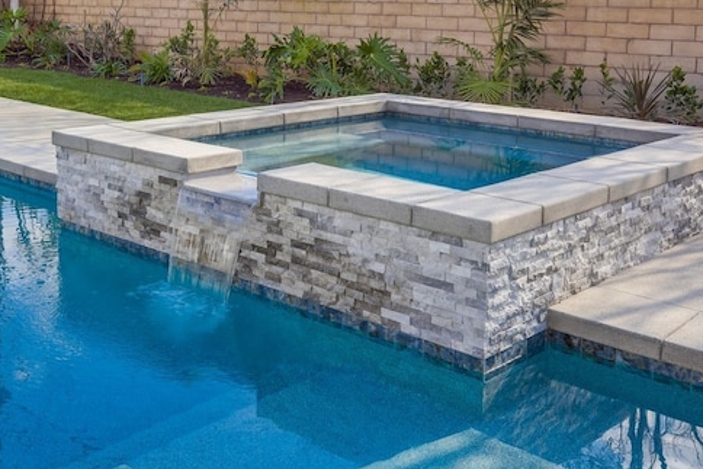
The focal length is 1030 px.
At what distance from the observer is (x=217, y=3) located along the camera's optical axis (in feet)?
50.5

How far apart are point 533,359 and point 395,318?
72 cm

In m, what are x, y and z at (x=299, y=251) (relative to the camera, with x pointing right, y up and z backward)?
(-0.29, -0.10, -5.71)

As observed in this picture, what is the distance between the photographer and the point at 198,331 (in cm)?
558

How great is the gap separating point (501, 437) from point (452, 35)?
874 cm

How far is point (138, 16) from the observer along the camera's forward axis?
16.6 metres

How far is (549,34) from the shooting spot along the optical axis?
1158 cm

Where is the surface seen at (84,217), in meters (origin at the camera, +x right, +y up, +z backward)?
(-1.89, 0.12, -7.26)

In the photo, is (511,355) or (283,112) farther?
(283,112)

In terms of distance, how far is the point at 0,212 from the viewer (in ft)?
26.2

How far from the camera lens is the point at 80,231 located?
7316 mm

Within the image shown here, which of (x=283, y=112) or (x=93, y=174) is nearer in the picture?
(x=93, y=174)

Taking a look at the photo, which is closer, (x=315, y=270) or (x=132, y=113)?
(x=315, y=270)

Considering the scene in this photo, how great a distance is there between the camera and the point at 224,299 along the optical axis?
19.9ft

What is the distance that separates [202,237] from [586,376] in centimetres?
250

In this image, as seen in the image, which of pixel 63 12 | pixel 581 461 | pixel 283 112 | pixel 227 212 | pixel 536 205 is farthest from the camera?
pixel 63 12

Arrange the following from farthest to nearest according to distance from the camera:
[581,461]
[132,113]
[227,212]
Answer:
[132,113]
[227,212]
[581,461]

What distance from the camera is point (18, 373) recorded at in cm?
494

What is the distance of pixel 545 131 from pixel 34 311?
4.40 meters

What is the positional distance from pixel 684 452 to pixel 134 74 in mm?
12522

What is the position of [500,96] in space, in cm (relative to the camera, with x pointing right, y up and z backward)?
(162, 151, -1131)

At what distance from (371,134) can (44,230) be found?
2958 mm

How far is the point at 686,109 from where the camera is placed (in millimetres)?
10454
